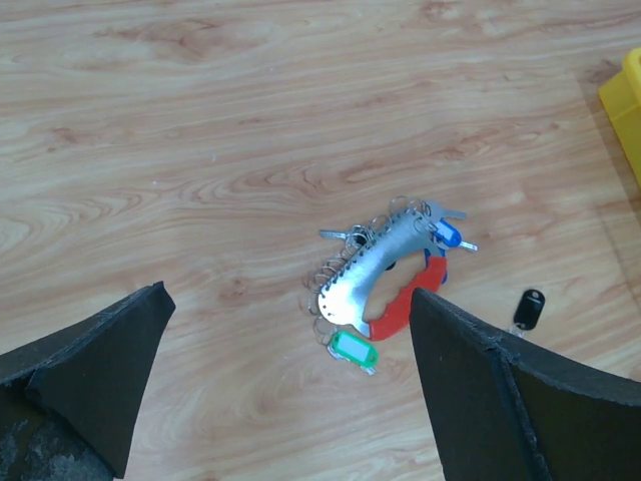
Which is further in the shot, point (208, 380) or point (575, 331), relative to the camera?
point (575, 331)

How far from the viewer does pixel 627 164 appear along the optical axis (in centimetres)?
56.2

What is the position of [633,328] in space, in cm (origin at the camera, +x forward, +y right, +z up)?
(50.3, 34.7, -9.8)

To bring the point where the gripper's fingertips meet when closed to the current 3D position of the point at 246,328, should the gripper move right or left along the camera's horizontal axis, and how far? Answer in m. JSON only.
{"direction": "left", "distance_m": 0.057}

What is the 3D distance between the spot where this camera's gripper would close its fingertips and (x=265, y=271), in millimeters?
274

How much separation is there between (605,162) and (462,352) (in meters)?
0.560

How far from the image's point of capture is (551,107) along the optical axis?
0.558 metres

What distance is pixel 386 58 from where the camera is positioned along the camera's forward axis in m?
0.518

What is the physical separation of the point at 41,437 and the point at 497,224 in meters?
0.491

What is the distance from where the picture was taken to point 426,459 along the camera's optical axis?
0.411 meters

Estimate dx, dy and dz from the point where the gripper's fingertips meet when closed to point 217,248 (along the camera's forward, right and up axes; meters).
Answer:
(0.264, -0.087, 0.012)

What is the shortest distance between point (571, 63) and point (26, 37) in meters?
0.647

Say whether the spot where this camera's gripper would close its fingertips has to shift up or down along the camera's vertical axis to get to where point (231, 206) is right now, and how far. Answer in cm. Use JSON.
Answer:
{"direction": "up", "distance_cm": 5.2}

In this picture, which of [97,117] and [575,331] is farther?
[575,331]

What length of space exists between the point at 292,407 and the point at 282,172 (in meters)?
0.230

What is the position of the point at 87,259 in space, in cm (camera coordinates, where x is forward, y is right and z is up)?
(38.1, -21.4, -1.7)

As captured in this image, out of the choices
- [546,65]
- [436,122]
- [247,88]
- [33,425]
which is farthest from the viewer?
[546,65]

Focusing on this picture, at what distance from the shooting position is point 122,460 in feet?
0.369

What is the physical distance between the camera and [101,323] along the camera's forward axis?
0.335ft

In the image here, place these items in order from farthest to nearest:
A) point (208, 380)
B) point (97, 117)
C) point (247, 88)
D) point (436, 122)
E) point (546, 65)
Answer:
point (546, 65)
point (436, 122)
point (247, 88)
point (97, 117)
point (208, 380)

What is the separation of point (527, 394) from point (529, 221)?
0.473m

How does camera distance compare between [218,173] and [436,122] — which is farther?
[436,122]

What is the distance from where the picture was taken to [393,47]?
0.524m

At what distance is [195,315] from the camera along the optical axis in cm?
39.3

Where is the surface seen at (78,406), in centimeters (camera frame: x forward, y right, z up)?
(8.6, -5.0, -3.5)

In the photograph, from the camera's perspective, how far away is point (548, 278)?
19.44 inches
